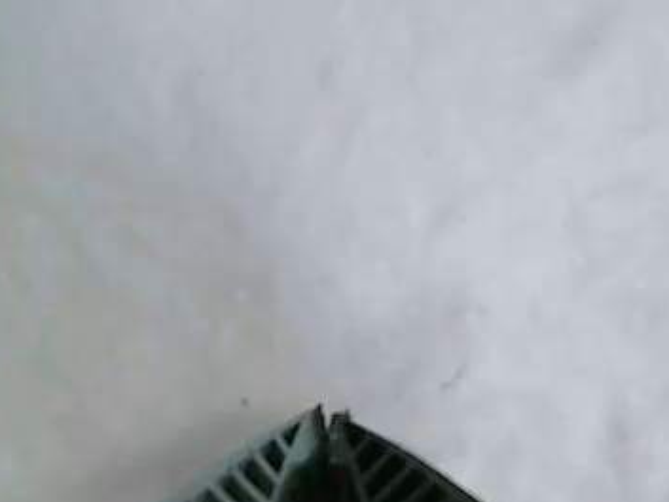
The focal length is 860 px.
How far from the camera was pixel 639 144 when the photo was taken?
0.403 ft

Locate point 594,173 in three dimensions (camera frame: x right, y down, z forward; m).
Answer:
(0.037, -0.011, 0.123)

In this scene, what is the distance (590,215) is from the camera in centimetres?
12.3

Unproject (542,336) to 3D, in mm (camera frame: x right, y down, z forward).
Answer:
(30, 12, 124)

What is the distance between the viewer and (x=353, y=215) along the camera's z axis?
12.4cm

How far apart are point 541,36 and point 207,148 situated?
5.0cm

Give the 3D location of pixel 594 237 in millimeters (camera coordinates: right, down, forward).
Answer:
(37, -2, 124)

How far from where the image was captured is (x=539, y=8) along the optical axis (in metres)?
0.122

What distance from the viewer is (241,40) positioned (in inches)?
4.84

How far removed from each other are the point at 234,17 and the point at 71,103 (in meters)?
0.026

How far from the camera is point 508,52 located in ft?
0.401

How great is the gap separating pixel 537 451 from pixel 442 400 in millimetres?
16

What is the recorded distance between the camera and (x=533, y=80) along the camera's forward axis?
0.122 metres

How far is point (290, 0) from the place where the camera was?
0.402 feet

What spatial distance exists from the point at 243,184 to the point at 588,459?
6.5cm

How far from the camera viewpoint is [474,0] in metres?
0.122
